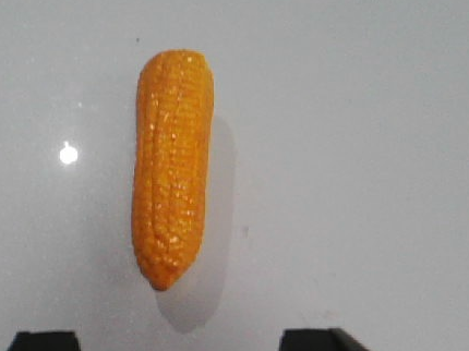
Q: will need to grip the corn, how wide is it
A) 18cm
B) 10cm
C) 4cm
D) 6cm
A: C
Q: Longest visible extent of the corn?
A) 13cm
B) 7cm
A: A
